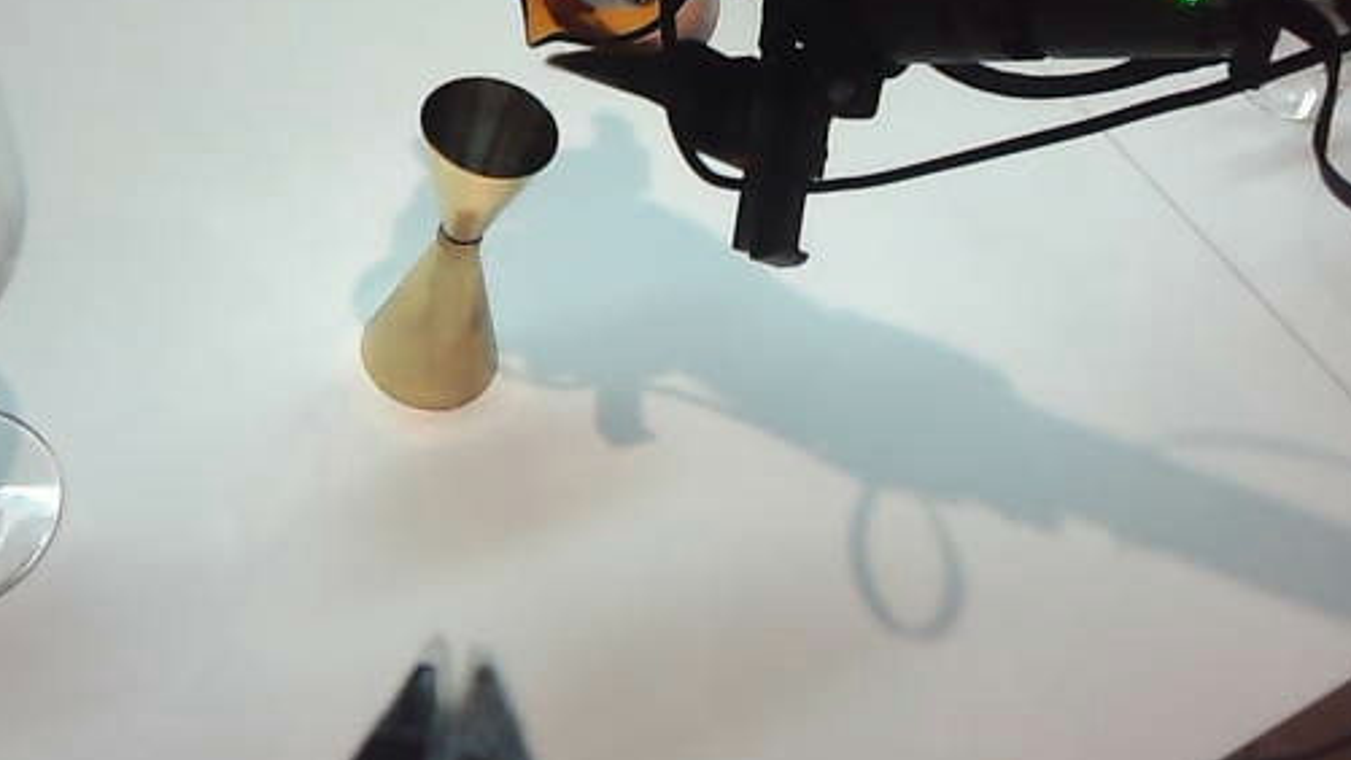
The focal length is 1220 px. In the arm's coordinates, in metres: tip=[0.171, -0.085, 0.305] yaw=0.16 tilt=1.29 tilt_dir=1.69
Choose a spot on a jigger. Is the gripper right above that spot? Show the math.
Jigger: at (430, 351)
Spot straight below the gripper: below the image
Error right in the image ≈ -0.002 m
Error up in the image ≈ 0.234 m
Image right, in the arm's axes = (cos(yaw), sin(yaw)) = (cos(0.16), sin(0.16)) = (0.987, 0.159)
Image up, in the arm's axes = (-sin(yaw), cos(yaw)) = (-0.159, 0.987)
Move = error right * image right + error up * image up = -0.002 * (0.987, 0.159) + 0.234 * (-0.159, 0.987) = (-0.039, 0.231) m
Goal = tip + move = (0.171, -0.085) + (-0.039, 0.231) = (0.132, 0.146) m
Distance to move = sqrt((-0.039)^2 + 0.231^2) = 0.234 m
Lined up (within 0.02 m)? 0.234 >= 0.02, so no
